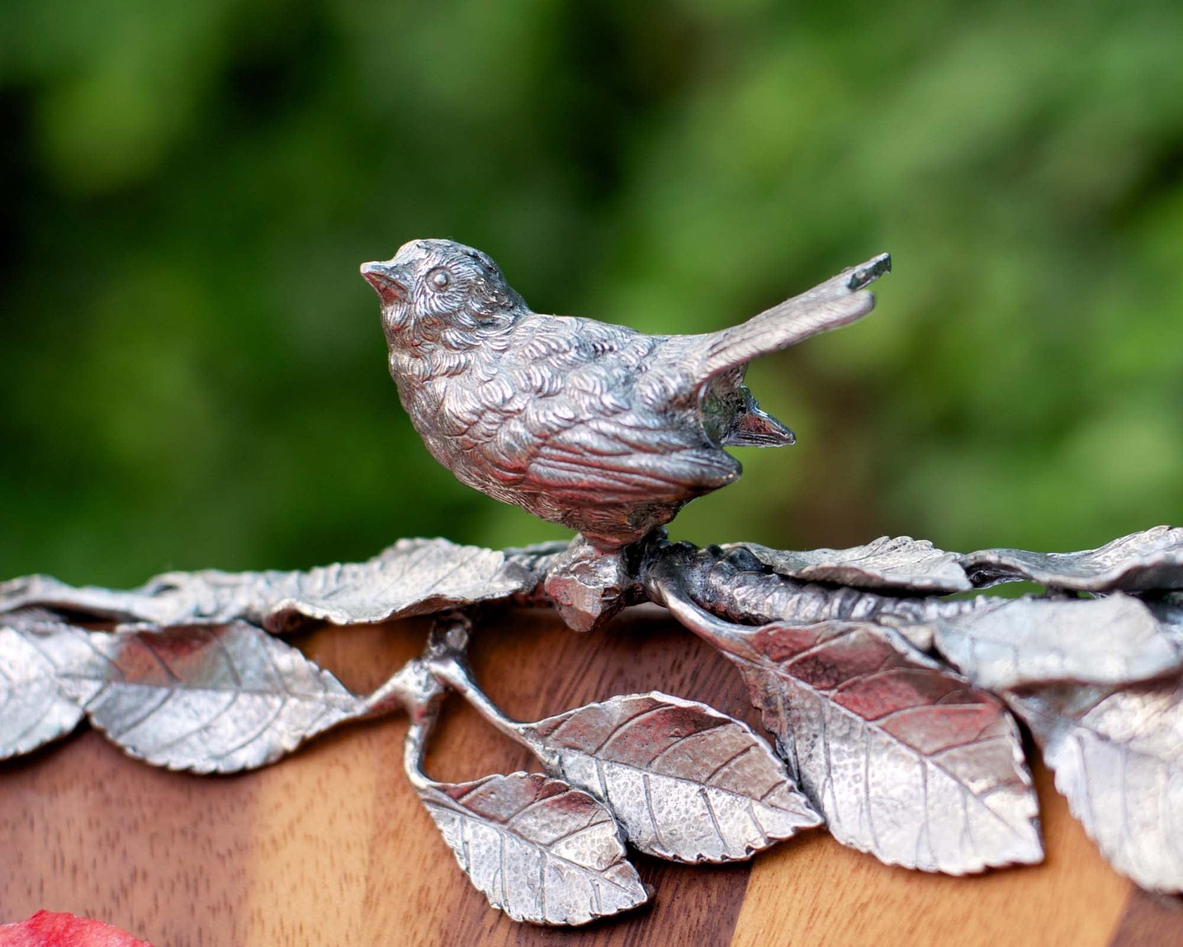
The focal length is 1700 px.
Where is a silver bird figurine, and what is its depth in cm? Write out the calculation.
Position in the image: (581, 389)
Edges: (393, 368), (790, 432)
Size in pixels = √((790 - 393)² + (432 - 368)²) = 402 px
Real size ≈ 3.8 cm
Distance = focal length × real size / size in pixels = 1700 × 3.8 / 402 = 16.1 cm
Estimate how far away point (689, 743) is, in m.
0.158
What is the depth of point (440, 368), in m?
0.168
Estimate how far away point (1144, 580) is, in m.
0.147
